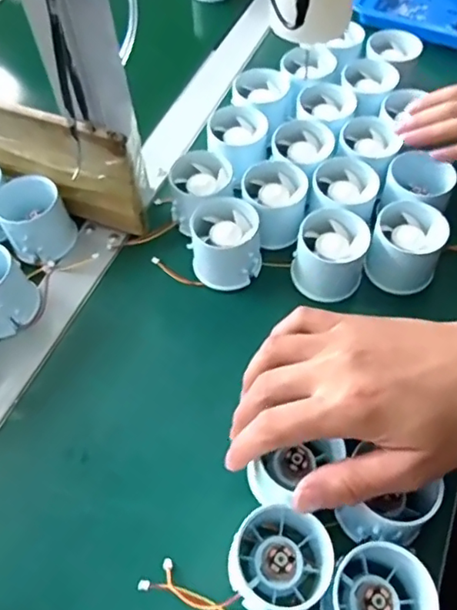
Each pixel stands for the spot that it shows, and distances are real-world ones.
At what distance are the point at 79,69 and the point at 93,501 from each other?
0.917 feet

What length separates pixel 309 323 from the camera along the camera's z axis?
13.90 inches

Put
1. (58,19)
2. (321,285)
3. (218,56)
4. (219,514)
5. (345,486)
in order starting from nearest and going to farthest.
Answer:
(345,486) → (58,19) → (219,514) → (321,285) → (218,56)

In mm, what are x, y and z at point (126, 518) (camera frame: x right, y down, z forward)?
(-65, 137, 368)

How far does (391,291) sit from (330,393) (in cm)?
16.6

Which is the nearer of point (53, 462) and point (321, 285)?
point (53, 462)

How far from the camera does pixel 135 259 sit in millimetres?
463

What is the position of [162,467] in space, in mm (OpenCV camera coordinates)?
(-44, 109, 385)

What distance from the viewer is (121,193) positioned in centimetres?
43.6

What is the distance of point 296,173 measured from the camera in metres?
0.45

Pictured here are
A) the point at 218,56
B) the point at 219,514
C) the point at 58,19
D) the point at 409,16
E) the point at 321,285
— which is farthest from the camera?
the point at 409,16

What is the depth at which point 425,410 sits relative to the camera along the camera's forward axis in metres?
0.29

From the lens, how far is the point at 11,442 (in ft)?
1.26

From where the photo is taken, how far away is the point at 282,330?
357 mm

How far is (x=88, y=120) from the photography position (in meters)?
0.39

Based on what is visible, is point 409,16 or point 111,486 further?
point 409,16

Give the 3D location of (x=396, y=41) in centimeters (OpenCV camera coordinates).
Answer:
(16.9, -26.4, 54.9)

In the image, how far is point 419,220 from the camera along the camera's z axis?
0.43 metres

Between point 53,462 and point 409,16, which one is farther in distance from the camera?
point 409,16

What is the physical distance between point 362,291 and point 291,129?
15.6 centimetres

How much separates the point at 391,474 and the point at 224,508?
0.412ft

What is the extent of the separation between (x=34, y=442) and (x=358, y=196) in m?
0.30

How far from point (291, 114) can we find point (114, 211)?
0.586 feet
